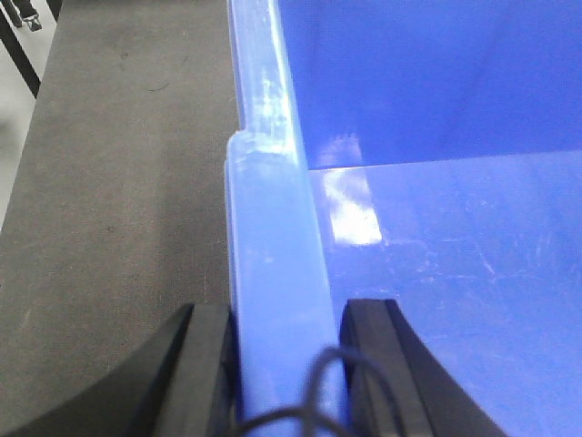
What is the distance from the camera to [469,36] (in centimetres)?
24.2

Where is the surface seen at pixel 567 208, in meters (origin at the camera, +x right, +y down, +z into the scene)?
(0.212, 0.007, 0.335)

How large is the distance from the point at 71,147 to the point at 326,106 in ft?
1.60

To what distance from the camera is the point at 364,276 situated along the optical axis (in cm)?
29.8

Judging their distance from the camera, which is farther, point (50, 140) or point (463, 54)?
point (50, 140)

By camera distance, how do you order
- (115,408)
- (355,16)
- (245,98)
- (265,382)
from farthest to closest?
1. (355,16)
2. (245,98)
3. (265,382)
4. (115,408)

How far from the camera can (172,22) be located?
80.1 centimetres

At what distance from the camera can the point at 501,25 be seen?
0.24 m

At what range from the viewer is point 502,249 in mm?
300

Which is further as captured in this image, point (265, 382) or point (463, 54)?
point (463, 54)

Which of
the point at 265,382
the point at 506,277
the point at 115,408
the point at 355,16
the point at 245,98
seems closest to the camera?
the point at 115,408

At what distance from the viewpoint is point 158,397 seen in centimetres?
7.7

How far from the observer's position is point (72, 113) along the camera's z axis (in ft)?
2.24

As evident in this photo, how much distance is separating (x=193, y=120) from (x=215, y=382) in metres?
0.61

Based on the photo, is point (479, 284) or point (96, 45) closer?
point (479, 284)

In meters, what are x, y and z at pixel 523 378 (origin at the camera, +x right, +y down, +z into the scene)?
(0.150, 0.111, 0.281)

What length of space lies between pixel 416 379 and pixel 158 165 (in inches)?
22.61

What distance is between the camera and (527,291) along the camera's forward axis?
0.952 ft

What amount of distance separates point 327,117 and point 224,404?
0.22 metres

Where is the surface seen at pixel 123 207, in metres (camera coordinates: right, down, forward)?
(-0.197, 0.010, 0.574)

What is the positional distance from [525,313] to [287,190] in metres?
0.24

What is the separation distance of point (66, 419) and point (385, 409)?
48 mm

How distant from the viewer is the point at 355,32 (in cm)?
22.9
